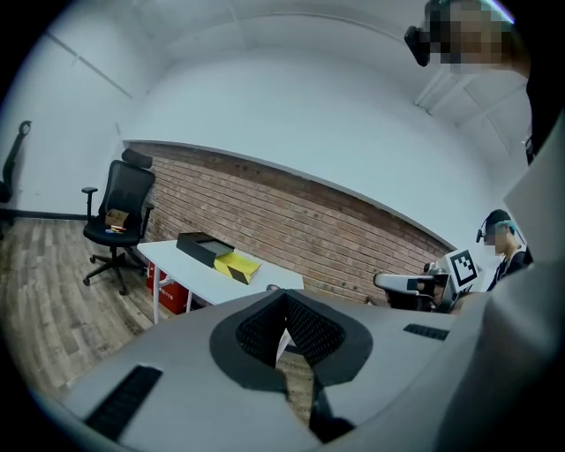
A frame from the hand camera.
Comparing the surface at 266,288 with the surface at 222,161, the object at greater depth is the surface at 222,161.
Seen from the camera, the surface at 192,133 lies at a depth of ninety-one centimetres.
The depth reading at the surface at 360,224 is ninety-three centimetres.
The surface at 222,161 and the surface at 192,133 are forty centimetres apart.
